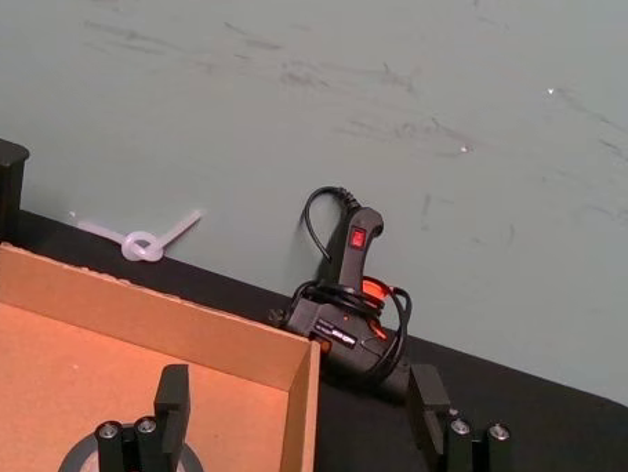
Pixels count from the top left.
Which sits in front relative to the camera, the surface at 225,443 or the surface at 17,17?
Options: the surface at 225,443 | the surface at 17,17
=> the surface at 225,443
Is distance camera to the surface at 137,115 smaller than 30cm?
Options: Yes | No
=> No
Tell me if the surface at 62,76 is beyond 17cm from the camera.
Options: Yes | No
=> Yes
